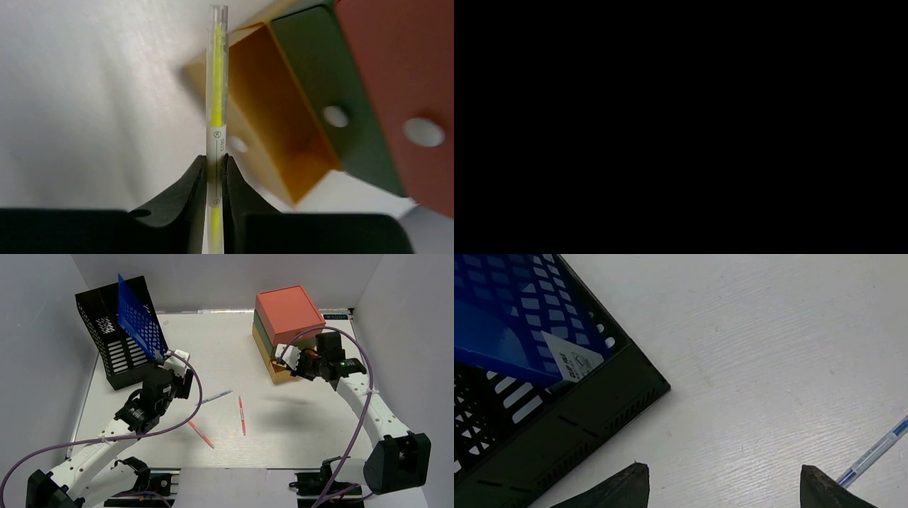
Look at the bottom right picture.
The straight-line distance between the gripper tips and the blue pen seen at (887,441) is 223 mm.
